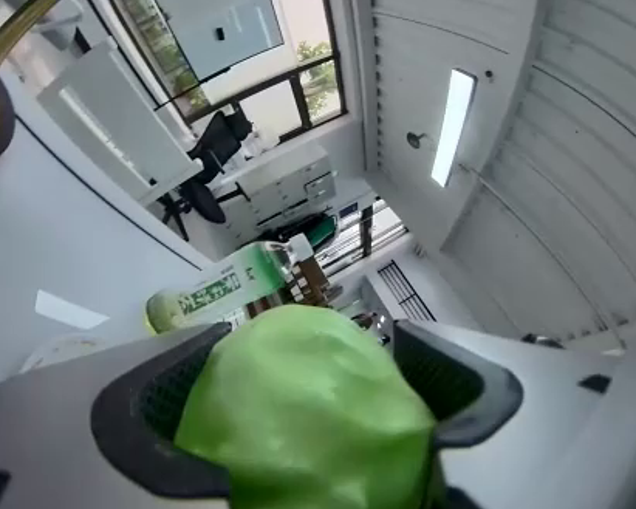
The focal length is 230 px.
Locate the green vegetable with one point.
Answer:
[311, 437]

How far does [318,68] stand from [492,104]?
2176 mm

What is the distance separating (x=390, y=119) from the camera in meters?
2.858

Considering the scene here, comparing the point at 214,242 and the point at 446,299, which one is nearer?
the point at 214,242

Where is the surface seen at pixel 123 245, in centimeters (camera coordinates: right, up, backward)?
(-25.9, 0.3, -25.7)

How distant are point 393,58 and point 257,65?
1614 millimetres

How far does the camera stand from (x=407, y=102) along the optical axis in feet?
7.671

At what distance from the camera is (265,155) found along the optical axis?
2.987 m

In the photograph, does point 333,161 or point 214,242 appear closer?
point 214,242

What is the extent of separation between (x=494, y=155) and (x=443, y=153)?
18.40 inches

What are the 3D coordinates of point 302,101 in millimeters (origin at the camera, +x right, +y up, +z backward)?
(-198, 2073, -2744)

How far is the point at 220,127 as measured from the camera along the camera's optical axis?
171.8cm

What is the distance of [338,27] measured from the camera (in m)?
2.005

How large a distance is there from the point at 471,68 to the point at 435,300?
4136mm

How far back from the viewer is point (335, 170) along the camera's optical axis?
379.0cm

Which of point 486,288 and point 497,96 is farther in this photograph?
point 486,288

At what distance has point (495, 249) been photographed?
2.392 m

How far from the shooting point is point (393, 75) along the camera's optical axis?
7.262ft
